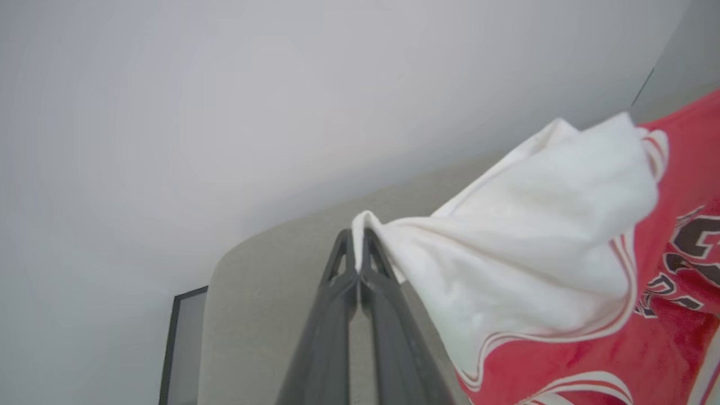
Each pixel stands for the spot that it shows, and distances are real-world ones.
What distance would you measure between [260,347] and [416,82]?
0.441 metres

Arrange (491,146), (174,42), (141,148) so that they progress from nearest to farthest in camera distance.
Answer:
1. (174,42)
2. (141,148)
3. (491,146)

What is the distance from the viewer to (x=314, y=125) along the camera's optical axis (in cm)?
46.1

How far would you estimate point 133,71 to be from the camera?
35.2 centimetres

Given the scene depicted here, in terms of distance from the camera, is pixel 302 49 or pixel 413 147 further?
pixel 413 147

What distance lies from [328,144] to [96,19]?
335 millimetres

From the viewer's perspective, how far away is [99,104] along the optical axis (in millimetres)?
371

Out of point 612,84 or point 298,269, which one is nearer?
point 298,269

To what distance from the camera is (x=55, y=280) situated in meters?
0.510

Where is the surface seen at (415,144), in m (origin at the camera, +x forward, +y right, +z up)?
(0.531, 0.110, 0.095)

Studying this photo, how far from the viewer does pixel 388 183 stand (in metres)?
0.589

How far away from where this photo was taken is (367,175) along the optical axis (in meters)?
0.561

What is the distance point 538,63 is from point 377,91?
10.99 inches

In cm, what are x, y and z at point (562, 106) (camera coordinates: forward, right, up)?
(53.0, 40.0, 17.2)

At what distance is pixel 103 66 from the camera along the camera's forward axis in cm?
33.9

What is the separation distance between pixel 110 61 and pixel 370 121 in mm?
367

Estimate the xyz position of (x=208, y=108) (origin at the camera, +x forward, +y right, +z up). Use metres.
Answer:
(0.408, -0.223, 0.127)

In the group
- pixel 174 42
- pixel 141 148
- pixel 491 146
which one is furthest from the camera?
pixel 491 146

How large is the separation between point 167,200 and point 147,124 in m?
0.163

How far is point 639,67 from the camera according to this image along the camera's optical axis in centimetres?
49.6

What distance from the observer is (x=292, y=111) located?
436 millimetres

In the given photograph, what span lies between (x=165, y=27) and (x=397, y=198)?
391 millimetres
